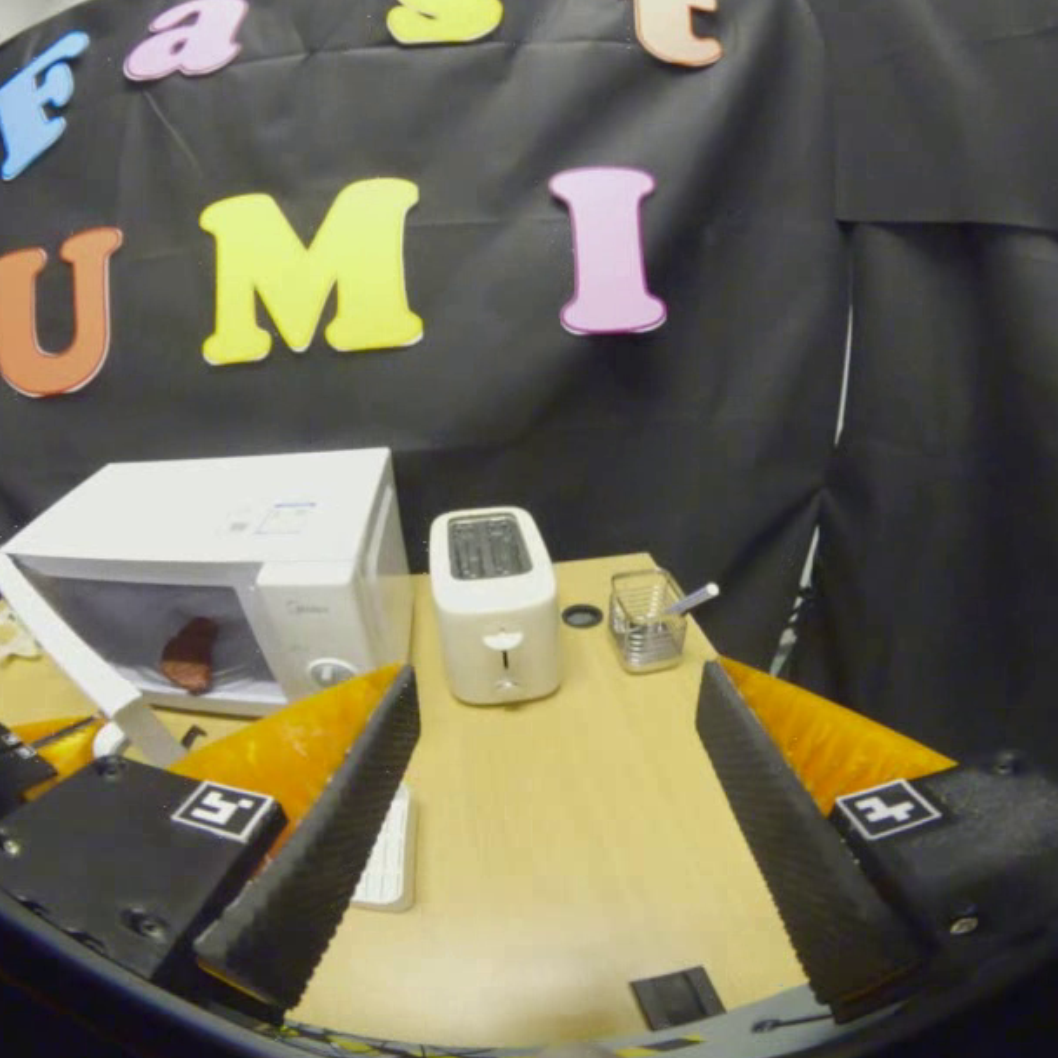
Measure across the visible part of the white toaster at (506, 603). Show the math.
Real size ≈ 11.5 cm
Endpoints: (438, 612), (555, 597)
Size in pixels = √((555 − 438)² + (612 − 597)²) = 118 px
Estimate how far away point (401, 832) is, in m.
0.359
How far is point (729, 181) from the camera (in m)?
0.799
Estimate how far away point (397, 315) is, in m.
0.812
